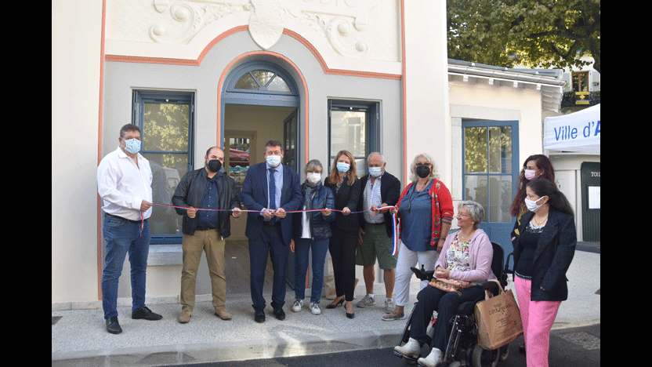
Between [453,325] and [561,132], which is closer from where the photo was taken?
[453,325]

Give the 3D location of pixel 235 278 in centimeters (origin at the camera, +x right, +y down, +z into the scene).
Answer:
(-154, 162, 731)

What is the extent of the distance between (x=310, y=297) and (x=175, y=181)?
97.7 inches

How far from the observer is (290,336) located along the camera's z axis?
4523 mm

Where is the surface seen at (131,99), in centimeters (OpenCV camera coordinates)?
(-261, -112, 577)

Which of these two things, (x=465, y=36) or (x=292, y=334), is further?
(x=465, y=36)

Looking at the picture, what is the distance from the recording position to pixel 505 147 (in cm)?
815

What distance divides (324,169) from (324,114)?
2.69 ft

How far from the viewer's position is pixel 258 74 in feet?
21.2

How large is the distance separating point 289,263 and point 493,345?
3671 millimetres

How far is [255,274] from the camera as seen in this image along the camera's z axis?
506cm

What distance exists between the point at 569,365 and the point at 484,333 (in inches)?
47.0

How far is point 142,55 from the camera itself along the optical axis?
573 centimetres

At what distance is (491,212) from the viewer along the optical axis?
8.19 metres

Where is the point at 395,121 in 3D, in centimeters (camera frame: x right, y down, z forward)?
(108, -97, 670)

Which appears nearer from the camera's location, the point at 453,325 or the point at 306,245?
the point at 453,325

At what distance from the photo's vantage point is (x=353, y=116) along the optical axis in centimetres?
689

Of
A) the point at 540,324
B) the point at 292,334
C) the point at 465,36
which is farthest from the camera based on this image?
the point at 465,36

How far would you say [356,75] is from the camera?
259 inches

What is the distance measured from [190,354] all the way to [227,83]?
12.4 ft

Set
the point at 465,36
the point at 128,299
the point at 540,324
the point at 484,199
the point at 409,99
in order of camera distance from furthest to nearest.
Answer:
1. the point at 465,36
2. the point at 484,199
3. the point at 409,99
4. the point at 128,299
5. the point at 540,324

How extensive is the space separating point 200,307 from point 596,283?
22.0ft

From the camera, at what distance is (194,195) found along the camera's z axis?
4.97 m
